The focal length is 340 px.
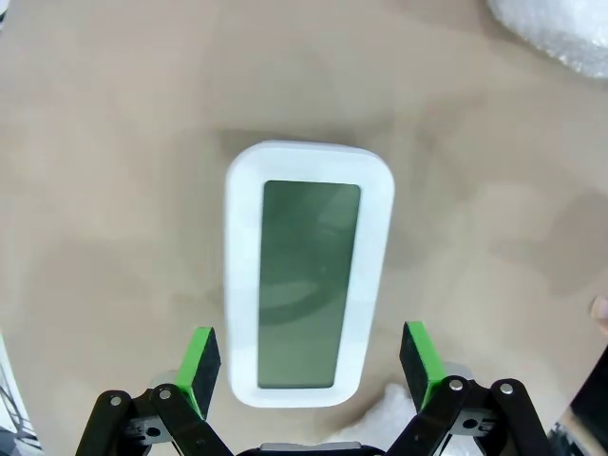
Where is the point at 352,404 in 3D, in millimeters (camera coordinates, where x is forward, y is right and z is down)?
(239, 36, 127)

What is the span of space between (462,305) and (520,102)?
0.140 metres

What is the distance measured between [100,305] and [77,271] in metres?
0.027

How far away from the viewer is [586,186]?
19.8 centimetres

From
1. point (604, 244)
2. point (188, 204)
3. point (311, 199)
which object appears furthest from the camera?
point (604, 244)

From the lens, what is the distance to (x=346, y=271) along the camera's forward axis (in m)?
0.150

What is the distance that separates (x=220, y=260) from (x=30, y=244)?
0.134 metres

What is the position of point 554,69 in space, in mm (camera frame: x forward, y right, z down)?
(168, 166, -111)

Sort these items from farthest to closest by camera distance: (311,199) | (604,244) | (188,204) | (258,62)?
(604,244), (188,204), (258,62), (311,199)

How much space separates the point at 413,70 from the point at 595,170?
170 millimetres

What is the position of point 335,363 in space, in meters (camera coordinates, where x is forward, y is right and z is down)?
(0.167, 0.016, 0.065)

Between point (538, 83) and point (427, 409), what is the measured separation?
20.6 centimetres

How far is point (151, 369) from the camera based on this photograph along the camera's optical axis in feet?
0.705

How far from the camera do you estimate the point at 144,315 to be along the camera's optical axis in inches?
7.89

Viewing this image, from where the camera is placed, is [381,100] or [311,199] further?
[381,100]

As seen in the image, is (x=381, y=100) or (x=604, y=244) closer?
(x=381, y=100)

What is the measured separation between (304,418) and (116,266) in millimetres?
175

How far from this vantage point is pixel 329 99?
0.168 m

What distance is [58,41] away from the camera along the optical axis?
13.9cm

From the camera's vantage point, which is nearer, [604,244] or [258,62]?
[258,62]

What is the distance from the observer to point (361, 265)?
0.493 ft

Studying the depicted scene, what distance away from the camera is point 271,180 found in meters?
0.134

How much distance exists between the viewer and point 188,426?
7.9cm
